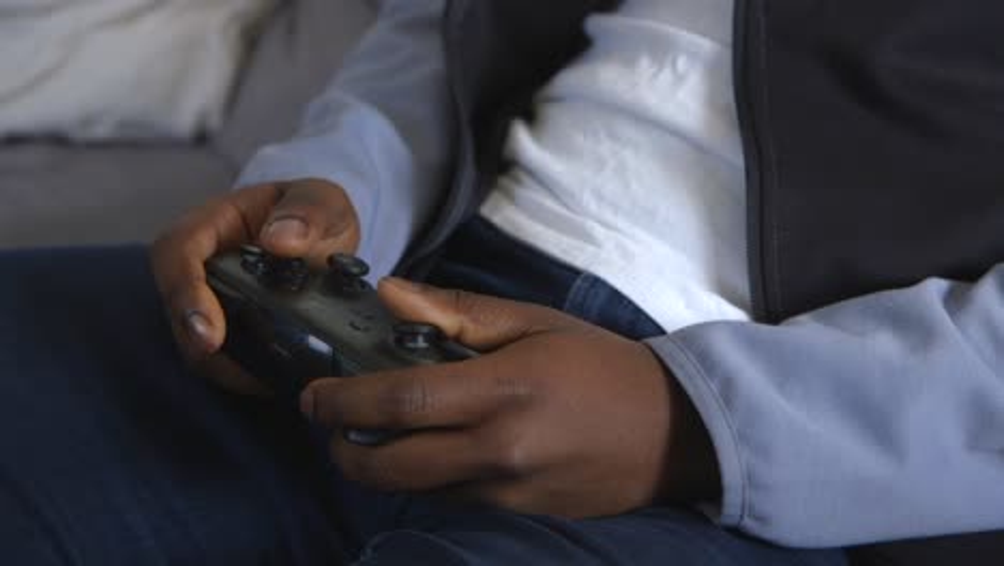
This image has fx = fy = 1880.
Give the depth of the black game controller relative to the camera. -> 774 mm
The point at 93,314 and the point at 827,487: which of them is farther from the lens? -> the point at 93,314
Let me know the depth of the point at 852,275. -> 829 mm
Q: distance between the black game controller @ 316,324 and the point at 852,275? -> 239 mm
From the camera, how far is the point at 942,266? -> 818 mm
